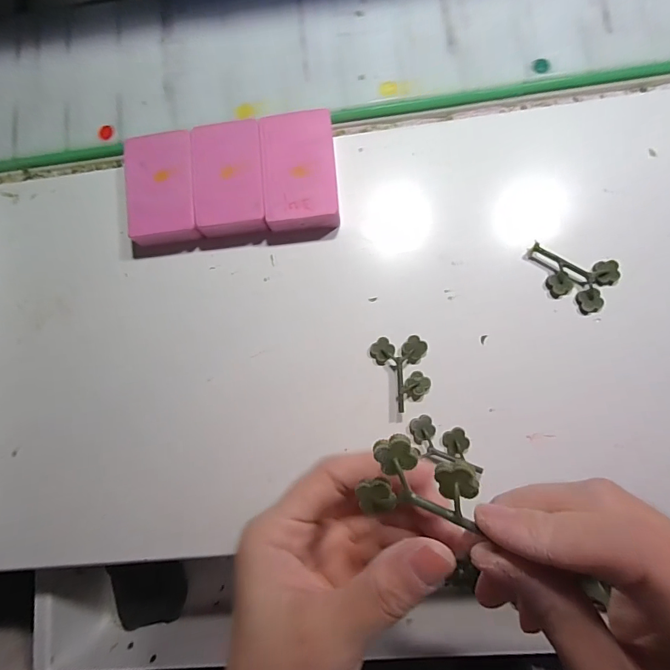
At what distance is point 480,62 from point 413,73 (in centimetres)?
4.2

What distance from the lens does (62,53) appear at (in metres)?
0.275

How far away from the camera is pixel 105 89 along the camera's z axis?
0.883ft

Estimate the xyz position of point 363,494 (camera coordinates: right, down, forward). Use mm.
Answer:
(10, 55, 134)

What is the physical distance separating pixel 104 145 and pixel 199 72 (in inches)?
3.21

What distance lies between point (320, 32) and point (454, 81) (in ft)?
0.312

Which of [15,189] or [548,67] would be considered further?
[15,189]

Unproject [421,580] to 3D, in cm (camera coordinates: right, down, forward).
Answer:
(2.7, 7.7, 12.3)

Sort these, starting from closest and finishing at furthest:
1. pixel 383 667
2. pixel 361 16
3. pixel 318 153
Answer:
pixel 318 153
pixel 361 16
pixel 383 667

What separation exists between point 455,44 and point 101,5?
0.832 feet

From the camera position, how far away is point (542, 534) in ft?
0.358

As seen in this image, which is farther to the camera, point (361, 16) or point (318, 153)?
point (361, 16)

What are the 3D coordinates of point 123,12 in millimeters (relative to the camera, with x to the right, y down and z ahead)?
(-151, -231, 280)

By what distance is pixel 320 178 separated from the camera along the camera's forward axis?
234mm

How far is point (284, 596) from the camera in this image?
140mm

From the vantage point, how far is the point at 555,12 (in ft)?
0.812

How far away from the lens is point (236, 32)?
0.874 feet

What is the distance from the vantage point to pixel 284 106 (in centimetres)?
25.5

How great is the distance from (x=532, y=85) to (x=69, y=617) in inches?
18.99

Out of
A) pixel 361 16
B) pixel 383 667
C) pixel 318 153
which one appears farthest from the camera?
pixel 383 667

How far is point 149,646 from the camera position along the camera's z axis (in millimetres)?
287

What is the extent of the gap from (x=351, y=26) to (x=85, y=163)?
0.205 m
